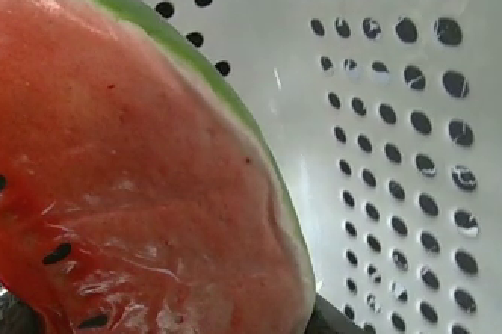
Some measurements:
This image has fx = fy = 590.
In this image, the watermelon slice @ column 105, row 170 sits on the gripper's left.
